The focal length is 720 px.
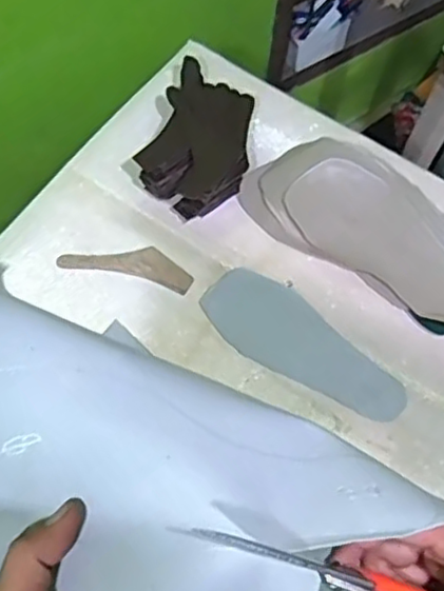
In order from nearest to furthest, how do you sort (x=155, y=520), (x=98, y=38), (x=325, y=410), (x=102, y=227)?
(x=155, y=520) < (x=325, y=410) < (x=102, y=227) < (x=98, y=38)

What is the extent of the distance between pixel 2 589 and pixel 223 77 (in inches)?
27.87

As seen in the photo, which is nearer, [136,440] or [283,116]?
[136,440]

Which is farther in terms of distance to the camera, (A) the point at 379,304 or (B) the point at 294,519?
(A) the point at 379,304

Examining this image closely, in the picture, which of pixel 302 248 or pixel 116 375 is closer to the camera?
pixel 116 375

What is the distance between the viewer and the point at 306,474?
37.9cm

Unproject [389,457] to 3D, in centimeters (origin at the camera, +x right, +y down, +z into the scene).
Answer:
(16.9, 16.4, 72.5)

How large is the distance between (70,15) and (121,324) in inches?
20.20

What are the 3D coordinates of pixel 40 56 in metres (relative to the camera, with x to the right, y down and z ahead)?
(-0.268, -0.352, 1.068)

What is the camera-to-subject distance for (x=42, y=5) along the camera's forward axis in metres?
1.006

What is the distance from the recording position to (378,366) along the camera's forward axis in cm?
76.7

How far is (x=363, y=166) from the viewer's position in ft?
2.731

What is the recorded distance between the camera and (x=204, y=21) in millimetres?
1193

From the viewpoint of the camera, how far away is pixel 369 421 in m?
0.743

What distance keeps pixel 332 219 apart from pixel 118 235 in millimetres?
242

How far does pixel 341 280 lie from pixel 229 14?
62.3 cm

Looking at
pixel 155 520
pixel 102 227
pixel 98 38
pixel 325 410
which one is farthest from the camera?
pixel 98 38

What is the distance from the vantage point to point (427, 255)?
0.800 meters

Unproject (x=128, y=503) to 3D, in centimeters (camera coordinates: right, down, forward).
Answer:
(-4.6, 10.3, 34.6)

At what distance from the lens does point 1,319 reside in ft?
1.160

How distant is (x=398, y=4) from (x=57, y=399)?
145.4 centimetres

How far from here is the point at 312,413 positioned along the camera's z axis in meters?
0.749

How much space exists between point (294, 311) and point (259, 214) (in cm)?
12.7
